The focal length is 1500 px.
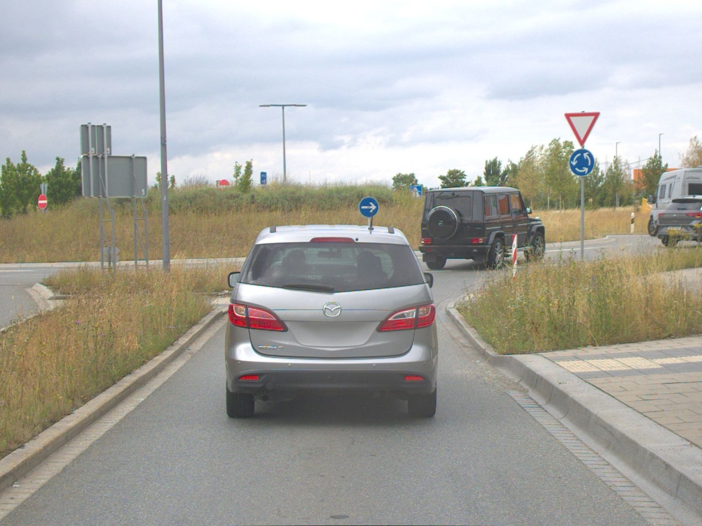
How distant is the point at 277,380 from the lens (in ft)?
38.0

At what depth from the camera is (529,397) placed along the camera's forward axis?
1420 centimetres

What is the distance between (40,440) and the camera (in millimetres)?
10319

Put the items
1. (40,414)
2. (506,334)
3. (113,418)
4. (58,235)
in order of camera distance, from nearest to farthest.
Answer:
(40,414) → (113,418) → (506,334) → (58,235)

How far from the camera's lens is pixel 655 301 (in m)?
18.4

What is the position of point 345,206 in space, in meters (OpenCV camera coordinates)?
(-0.16, -1.84, 49.62)

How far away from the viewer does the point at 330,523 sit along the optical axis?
7914mm

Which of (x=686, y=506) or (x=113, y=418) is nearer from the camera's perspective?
(x=686, y=506)

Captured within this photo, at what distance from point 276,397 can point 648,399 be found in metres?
2.97

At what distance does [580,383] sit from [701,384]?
118cm

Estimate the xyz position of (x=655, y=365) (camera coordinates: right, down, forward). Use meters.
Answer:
(3.01, 1.01, 14.86)

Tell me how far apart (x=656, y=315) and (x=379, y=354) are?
282 inches

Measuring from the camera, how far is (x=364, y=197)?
50528 mm

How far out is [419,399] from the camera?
38.5 ft

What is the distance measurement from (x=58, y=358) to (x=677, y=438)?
21.7ft

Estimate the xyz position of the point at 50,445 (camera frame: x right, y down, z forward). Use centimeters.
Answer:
(-205, 124, 1027)

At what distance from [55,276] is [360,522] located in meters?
30.0

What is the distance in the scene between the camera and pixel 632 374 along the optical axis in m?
14.1

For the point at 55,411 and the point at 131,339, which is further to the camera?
the point at 131,339

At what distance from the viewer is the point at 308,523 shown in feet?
26.1

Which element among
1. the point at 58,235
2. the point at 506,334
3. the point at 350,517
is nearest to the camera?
the point at 350,517

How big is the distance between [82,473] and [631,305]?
10.00 metres

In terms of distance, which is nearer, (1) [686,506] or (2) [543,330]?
(1) [686,506]
